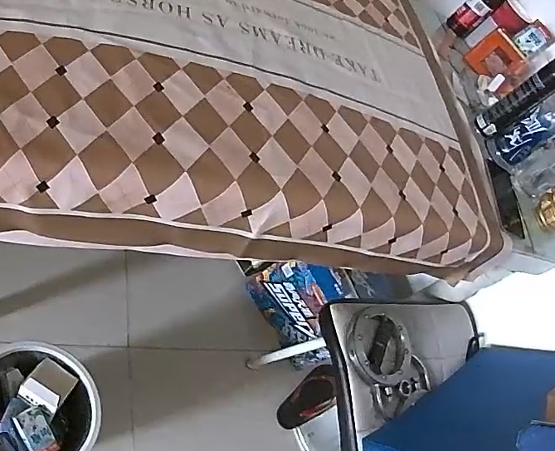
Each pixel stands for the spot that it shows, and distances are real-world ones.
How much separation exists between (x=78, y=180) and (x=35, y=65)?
16.0 centimetres

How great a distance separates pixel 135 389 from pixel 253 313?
1.327 feet

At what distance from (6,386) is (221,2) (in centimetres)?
76.8

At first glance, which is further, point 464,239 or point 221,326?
point 221,326

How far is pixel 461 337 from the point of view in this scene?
1.108 metres

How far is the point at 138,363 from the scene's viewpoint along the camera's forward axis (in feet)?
3.788

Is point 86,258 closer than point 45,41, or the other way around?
point 45,41

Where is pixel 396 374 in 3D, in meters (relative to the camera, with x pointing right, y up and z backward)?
(0.244, -0.292, -0.979)

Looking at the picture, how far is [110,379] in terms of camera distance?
1102mm

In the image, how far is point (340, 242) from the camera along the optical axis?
670 millimetres

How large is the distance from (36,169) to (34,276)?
2.525 feet

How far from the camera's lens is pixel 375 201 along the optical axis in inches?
26.11

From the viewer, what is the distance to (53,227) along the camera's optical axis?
20.12 inches

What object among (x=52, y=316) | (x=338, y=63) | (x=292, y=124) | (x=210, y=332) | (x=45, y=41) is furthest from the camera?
(x=210, y=332)

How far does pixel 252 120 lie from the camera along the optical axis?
2.045 ft

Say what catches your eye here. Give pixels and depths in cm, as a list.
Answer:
- blue box [464,413]: 85.6 cm
- checkered tablecloth [174,105]: 57.6 cm
- round white trash bin [31,402]: 77.7 cm

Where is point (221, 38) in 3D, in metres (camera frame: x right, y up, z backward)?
(-0.072, 0.264, -0.678)

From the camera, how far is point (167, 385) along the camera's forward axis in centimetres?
116.7
